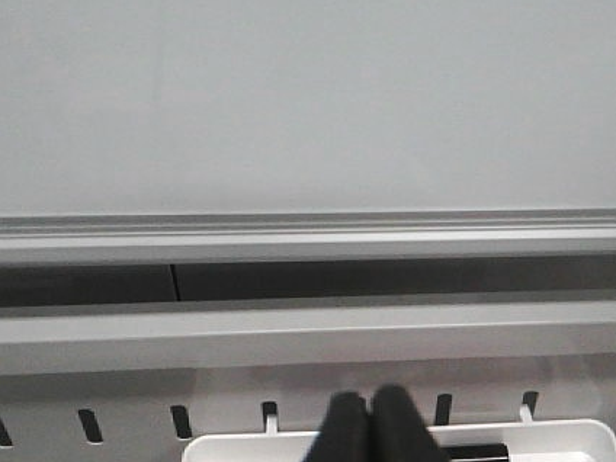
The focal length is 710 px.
### Please determine whether the spot at (141, 395) is closer to the camera than the board at (343, 60). Return JSON.
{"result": false}

### Where along the depth axis is the spot at (549, 288), counting from the camera? Use cm. Return JSON.
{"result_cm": 28.3}

### Can you measure the spot at (549, 288) to the board at (343, 60)? Use cm. Return JSON.
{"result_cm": 13.2}

### The spot at (472, 182): less than 40 centimetres from camera? Return JSON.
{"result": true}

### Straight-line distance, the spot at (141, 395) to the spot at (609, 21)? Use cm. Return JSON.
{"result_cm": 23.7}

